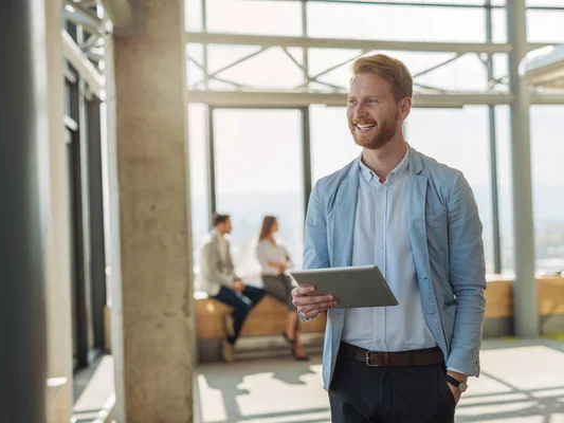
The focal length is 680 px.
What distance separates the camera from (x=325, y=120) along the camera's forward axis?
8.92m

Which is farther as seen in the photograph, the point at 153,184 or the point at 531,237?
the point at 531,237

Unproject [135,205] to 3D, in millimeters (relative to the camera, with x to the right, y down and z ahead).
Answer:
(-994, -40, 4603)

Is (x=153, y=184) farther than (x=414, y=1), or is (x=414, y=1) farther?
(x=414, y=1)

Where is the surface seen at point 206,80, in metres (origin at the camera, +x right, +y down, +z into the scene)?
(-0.92, -1.59, 8.25)

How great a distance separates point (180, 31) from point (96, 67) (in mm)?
3809

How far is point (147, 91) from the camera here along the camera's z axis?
462 centimetres

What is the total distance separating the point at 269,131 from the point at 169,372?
15.5ft

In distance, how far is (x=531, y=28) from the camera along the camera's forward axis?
9357 millimetres

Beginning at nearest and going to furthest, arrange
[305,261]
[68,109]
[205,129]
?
[305,261]
[68,109]
[205,129]

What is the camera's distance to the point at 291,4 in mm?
8870

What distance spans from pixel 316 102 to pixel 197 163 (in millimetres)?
1692

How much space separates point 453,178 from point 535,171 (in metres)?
8.13

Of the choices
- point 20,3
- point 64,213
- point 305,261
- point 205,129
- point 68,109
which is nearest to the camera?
point 20,3

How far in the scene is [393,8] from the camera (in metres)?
9.16

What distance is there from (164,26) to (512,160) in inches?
224

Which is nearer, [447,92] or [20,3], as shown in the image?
[20,3]

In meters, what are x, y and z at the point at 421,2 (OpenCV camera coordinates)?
(1.91, -2.85, 9.29)

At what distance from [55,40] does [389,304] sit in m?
3.49

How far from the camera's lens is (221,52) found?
8.48 m

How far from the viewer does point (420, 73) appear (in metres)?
8.50

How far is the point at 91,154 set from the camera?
8.40 m

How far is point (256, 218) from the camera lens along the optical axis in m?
8.63
